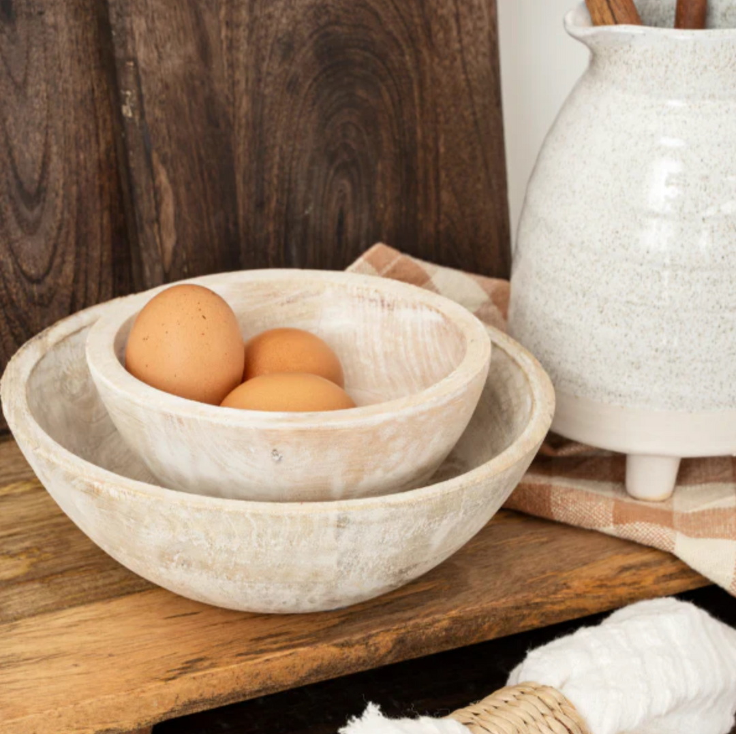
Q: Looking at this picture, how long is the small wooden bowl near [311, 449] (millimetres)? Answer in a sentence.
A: The true length of the small wooden bowl near [311, 449], not its pixel size, is 152 millimetres.
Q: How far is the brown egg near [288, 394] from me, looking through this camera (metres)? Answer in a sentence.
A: The camera is separated from the brown egg near [288, 394] by 0.616 metres.
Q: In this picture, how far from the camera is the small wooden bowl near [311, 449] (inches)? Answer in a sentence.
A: In this image, the depth of the small wooden bowl near [311, 449] is roughly 23.0 inches.
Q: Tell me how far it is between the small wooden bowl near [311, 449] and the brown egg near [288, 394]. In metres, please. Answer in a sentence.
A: A string stretched from the small wooden bowl near [311, 449] to the brown egg near [288, 394] would measure 0.040 metres.
